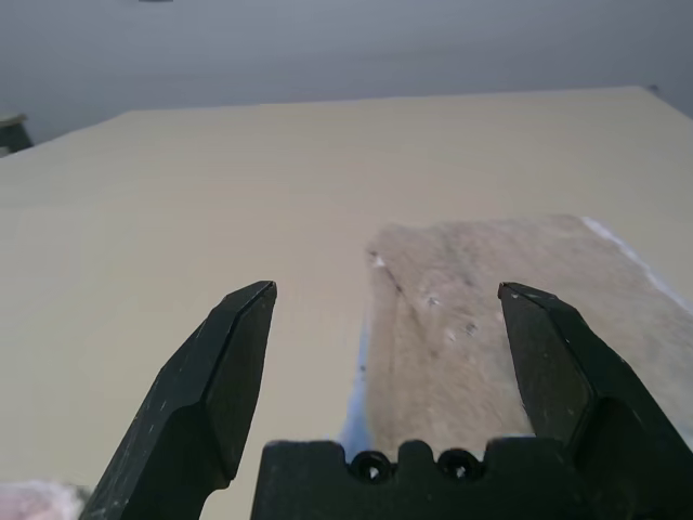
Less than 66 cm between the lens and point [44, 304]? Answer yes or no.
Yes
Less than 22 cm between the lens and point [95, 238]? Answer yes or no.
No
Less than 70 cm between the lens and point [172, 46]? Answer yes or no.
No
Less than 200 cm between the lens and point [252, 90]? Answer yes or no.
Yes
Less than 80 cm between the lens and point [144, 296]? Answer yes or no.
Yes
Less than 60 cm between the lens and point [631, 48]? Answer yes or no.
No
